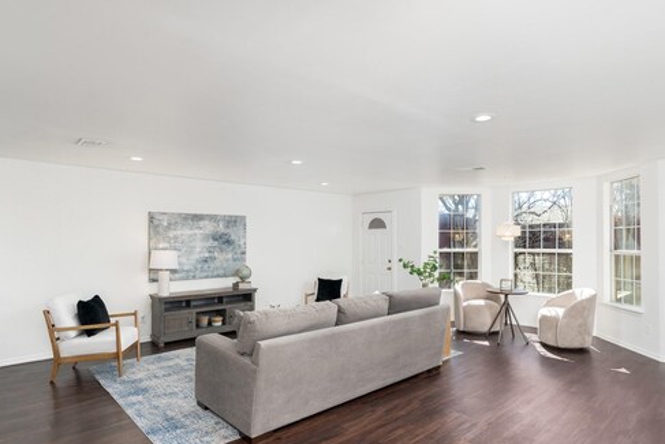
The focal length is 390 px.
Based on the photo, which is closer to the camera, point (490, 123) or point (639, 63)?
point (639, 63)

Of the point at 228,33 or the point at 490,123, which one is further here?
the point at 490,123

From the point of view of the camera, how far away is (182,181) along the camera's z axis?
6217 millimetres

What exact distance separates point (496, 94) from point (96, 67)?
2427 millimetres

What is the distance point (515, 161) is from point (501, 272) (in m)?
2.73

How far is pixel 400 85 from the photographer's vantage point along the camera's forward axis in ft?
8.18

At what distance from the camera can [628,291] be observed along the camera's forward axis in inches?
203

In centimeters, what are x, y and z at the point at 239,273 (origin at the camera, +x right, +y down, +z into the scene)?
(-148, 86, 647)

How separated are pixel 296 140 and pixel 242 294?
329 centimetres

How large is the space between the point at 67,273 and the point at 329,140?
12.7ft

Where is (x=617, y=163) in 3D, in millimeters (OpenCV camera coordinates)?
(3630, -742, 4763)

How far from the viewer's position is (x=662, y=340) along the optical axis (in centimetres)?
441

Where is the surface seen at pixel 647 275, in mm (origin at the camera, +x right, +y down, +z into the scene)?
(3979, 672, 4624)

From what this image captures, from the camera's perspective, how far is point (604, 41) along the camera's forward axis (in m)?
1.86

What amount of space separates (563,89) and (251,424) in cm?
311

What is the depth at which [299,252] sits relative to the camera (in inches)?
297

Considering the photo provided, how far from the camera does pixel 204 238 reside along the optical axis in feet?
20.9

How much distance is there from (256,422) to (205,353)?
0.81 m

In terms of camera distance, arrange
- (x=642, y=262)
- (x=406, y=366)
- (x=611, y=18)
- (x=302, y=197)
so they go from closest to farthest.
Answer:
(x=611, y=18) < (x=406, y=366) < (x=642, y=262) < (x=302, y=197)

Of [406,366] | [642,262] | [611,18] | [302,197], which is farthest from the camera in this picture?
[302,197]

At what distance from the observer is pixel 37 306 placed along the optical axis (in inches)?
198

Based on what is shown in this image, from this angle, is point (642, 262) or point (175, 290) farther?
point (175, 290)

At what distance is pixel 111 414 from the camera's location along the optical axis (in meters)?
3.37
